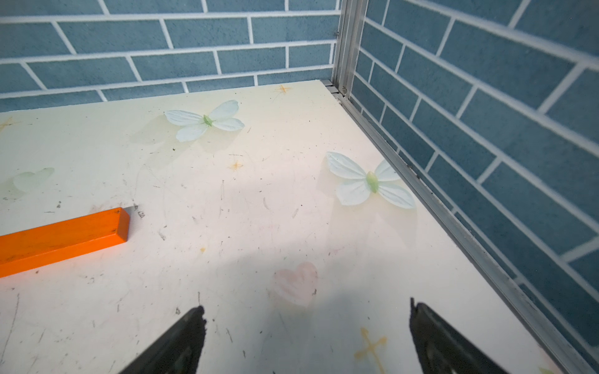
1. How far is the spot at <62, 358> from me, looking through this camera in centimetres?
13.3 centimetres
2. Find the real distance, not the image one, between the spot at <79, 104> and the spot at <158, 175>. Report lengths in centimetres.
21.7 centimetres
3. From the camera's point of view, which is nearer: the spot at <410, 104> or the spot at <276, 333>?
the spot at <276, 333>
